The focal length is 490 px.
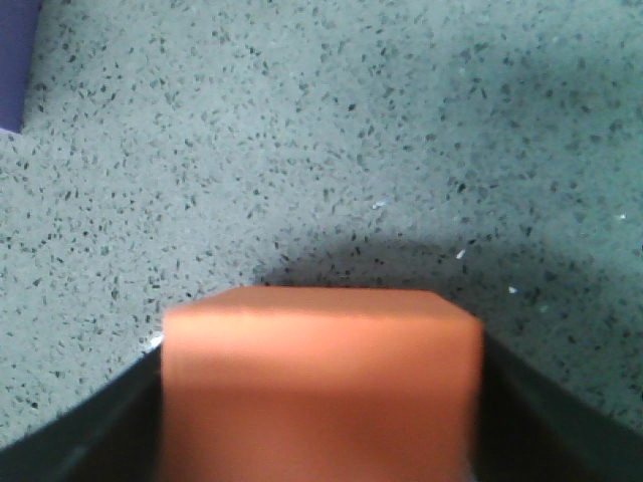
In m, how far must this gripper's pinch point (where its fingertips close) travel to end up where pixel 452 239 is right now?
0.06

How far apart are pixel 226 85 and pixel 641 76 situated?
127mm

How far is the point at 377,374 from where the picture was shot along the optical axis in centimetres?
9.2

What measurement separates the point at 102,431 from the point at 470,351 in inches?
2.46

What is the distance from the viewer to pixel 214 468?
0.217 feet

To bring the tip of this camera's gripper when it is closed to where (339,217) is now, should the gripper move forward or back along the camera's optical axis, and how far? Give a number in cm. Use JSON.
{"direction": "forward", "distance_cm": 4.1}

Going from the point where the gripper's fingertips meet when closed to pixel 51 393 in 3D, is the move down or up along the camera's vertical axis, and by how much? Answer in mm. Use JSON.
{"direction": "down", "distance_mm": 23}

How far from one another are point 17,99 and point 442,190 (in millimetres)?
147

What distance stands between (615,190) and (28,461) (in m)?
0.15

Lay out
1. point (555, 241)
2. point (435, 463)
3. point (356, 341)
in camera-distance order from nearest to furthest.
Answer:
point (435, 463)
point (356, 341)
point (555, 241)

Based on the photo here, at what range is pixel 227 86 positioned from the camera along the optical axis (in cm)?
16.6

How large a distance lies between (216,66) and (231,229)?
0.06 metres

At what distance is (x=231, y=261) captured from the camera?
162 millimetres

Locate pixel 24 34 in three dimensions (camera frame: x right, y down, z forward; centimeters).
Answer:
(-10.1, -6.7, 17.2)

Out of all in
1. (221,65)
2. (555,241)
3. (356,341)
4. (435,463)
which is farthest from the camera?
(221,65)

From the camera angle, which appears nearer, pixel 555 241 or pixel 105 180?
pixel 555 241

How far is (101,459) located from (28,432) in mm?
122

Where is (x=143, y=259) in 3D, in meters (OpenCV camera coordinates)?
(-0.059, 0.010, 0.166)

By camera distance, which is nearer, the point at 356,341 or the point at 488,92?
the point at 356,341

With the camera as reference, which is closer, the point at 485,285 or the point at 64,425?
the point at 64,425

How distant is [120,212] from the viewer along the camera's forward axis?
6.65 inches

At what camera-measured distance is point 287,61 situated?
6.44 inches

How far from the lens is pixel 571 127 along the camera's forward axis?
148 mm

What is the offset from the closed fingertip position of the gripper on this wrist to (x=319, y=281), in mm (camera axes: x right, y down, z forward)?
(-2, -15, 40)

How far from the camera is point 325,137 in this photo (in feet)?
0.52

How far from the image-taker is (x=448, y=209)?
0.15m

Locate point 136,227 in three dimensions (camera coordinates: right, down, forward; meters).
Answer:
(-0.061, -0.001, 0.168)
